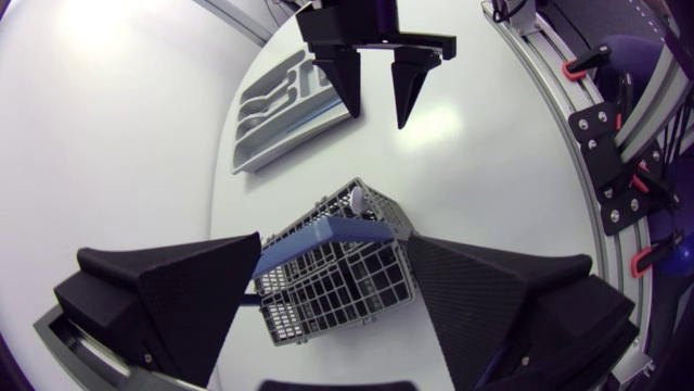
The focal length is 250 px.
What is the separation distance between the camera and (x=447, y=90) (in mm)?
362

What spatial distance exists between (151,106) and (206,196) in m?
0.36

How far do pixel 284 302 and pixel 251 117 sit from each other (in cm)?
48.8

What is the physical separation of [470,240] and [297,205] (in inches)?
12.86

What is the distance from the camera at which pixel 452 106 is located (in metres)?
0.35

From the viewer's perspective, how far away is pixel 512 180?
27.0 cm

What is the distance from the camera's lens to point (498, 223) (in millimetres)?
269

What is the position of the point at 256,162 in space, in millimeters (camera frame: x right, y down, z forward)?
(-190, -35, 558)

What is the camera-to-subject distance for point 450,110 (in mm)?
352

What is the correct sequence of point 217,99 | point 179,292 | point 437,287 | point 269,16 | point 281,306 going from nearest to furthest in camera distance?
point 179,292
point 437,287
point 281,306
point 217,99
point 269,16

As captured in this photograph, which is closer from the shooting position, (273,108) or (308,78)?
(308,78)

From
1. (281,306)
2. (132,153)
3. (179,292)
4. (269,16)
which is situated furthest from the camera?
(269,16)

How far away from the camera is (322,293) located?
264 millimetres

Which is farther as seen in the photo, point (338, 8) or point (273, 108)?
point (273, 108)

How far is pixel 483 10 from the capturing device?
1.066 ft

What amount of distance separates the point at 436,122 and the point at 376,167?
4.89 inches

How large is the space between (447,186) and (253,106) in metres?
0.56

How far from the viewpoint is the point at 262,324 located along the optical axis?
0.46 m

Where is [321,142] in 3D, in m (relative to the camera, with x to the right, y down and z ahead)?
(-0.031, -0.070, 0.498)

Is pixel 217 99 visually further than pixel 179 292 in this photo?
Yes

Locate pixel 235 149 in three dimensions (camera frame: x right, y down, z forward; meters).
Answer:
(-0.264, -0.073, 0.602)

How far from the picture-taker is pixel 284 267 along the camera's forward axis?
30.4cm

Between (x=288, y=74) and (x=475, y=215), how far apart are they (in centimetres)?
52.4
